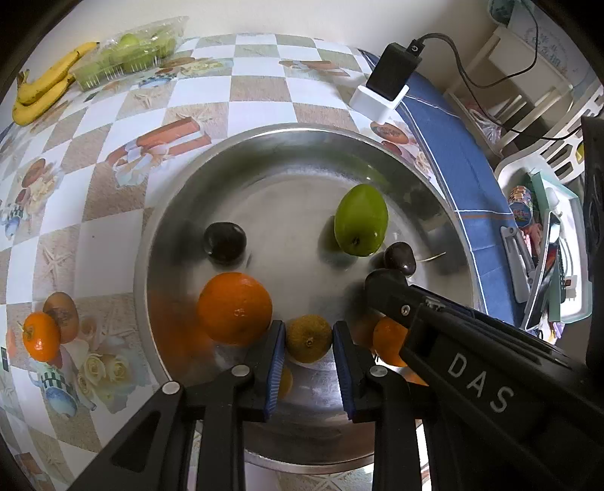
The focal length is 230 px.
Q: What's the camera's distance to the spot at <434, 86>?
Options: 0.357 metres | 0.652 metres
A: 0.357 metres
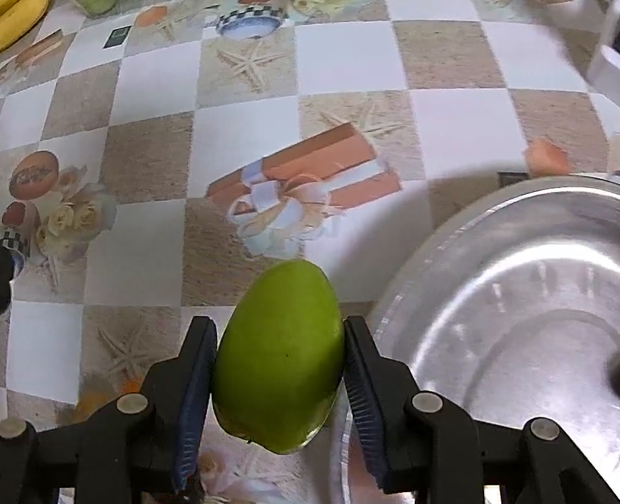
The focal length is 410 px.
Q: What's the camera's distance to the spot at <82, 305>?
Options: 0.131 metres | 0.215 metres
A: 0.215 metres
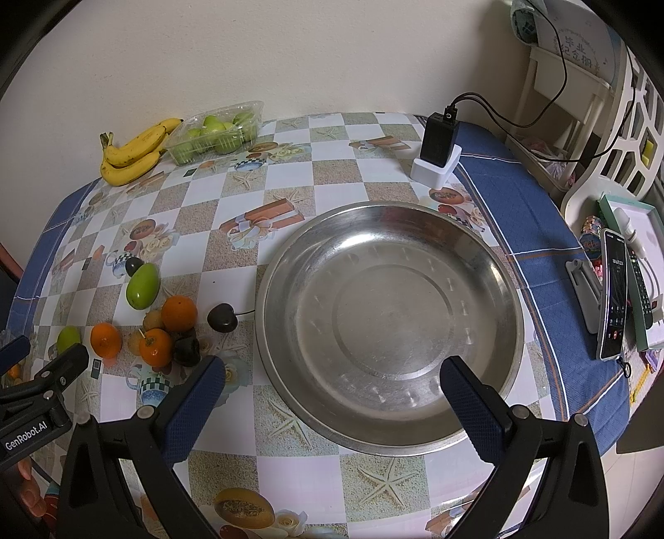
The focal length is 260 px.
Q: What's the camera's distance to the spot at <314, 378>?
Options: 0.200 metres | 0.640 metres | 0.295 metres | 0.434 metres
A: 0.200 metres
